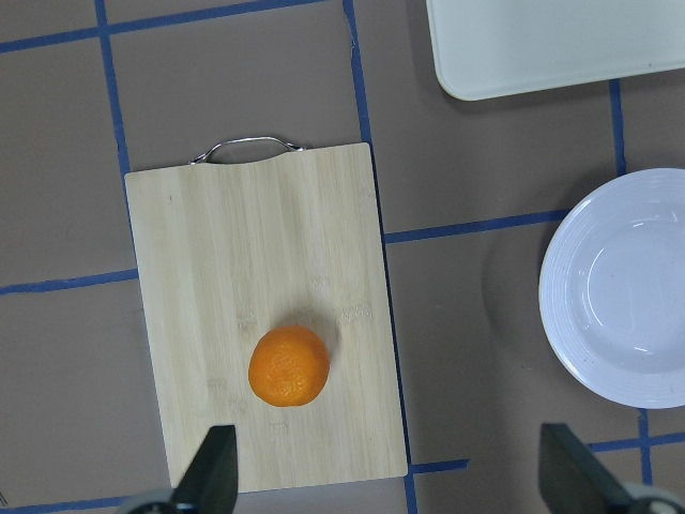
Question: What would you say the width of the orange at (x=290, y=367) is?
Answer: Around 7cm, I'd say.

